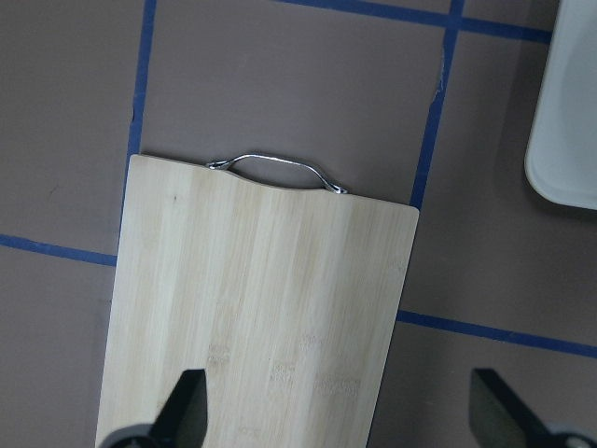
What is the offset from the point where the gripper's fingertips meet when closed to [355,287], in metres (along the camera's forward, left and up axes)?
(0.200, -0.033, 0.006)

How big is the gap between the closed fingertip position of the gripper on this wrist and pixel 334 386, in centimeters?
22.9

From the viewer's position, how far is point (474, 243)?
35.5 cm

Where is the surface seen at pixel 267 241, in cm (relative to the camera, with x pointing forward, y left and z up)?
(36.1, 2.8, -1.3)

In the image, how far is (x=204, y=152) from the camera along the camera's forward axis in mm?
363

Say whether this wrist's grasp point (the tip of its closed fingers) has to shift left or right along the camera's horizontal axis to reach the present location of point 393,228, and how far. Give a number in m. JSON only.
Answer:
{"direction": "right", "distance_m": 0.062}

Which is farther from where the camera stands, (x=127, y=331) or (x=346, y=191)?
(x=127, y=331)

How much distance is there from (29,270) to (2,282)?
0.099ft

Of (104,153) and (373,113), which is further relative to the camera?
(104,153)

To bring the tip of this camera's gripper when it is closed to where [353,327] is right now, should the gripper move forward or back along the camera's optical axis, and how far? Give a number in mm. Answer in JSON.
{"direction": "forward", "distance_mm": 205}

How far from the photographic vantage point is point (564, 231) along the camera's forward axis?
347 mm

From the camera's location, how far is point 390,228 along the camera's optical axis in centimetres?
35.2

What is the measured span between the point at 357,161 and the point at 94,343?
28.8 centimetres

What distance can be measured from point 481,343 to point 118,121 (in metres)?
0.359

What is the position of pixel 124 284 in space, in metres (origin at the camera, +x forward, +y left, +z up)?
(0.376, 0.153, -0.051)

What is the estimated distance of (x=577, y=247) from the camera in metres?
0.348

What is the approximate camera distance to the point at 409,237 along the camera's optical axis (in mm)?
351

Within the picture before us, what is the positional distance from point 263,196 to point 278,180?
0.061 ft

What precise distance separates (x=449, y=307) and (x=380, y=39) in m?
0.225

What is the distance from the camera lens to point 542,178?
1.108ft

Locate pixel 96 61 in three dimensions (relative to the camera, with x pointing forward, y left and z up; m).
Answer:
(0.360, 0.170, 0.137)

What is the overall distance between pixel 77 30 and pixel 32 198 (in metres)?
0.149

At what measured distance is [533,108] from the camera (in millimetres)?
336

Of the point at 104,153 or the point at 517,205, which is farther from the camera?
the point at 104,153

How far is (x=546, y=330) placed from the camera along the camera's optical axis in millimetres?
359
